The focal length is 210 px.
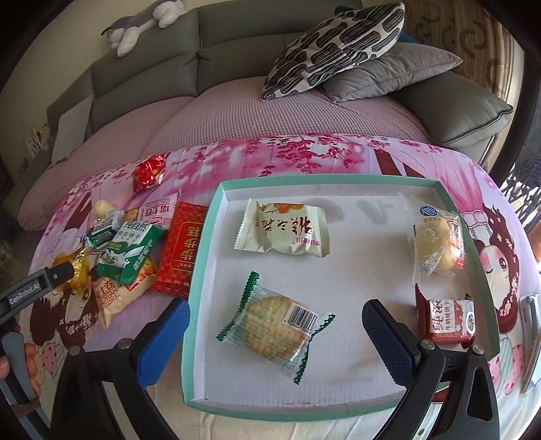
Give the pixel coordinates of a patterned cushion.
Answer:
[334, 47]

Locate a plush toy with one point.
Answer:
[142,24]

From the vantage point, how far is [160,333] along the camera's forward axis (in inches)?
2.94

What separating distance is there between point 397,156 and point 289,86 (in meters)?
0.29

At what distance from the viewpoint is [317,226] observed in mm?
199

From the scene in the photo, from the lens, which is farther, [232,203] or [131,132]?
[131,132]

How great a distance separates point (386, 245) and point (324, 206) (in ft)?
0.28

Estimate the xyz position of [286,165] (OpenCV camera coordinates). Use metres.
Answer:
(0.017, -0.104, 0.283)

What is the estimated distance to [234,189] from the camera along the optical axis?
24.1cm

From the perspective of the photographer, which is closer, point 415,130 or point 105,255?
point 105,255

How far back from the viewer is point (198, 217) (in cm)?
22.9

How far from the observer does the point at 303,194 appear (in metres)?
0.24

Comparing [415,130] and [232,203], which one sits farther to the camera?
[415,130]

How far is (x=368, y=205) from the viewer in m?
0.23

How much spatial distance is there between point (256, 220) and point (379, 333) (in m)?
0.17

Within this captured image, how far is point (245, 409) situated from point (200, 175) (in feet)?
1.00

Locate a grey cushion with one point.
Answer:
(392,69)

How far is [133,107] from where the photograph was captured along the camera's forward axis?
27.45 inches

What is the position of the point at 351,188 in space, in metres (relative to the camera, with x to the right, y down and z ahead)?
(0.093, -0.061, 0.234)

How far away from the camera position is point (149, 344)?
2.59 inches

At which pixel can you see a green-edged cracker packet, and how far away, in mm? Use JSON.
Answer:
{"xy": [274, 325], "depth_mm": 148}
